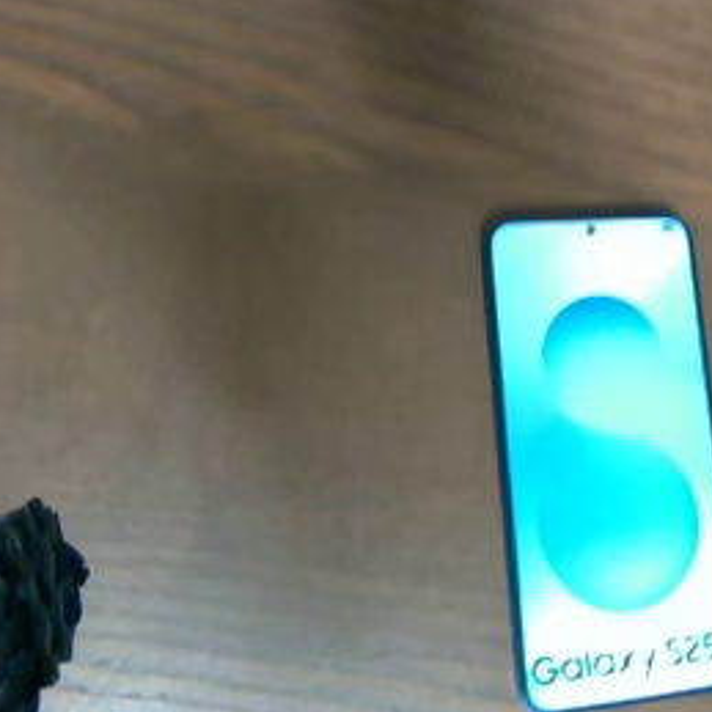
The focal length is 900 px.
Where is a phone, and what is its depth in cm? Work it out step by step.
Position in the image: (614, 507)
Edge pixels: (577, 215), (635, 698)
Span in the image = √((635 - 577)² + (698 - 215)²) = 486 px
True span ≈ 15.5 cm
Depth = focal length · true span / span in the image = 900 · 15.5 / 486 = 28.7 cm
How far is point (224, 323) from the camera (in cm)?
27.9
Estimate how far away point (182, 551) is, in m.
0.26
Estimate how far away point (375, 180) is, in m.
0.30
